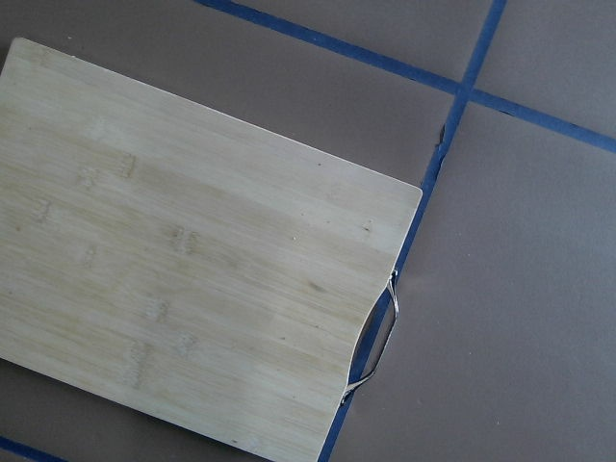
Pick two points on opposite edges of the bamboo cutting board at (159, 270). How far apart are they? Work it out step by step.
Physical size ≈ 24.1 cm
Edges: (110, 399), (219, 113)
Apparent size = √((219 - 110)² + (399 - 113)²) = 306 px
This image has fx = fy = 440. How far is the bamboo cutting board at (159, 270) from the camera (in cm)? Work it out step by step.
Distance = focal length · physical size / apparent size = 440 · 24.1 / 306 = 34.7 cm
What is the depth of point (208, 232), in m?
0.346
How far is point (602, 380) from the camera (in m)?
0.358
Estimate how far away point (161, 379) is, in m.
0.350
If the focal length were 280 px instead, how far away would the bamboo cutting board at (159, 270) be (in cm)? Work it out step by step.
Distance = focal length · physical size / apparent size = 280 · 24.1 / 306 = 22.1 cm
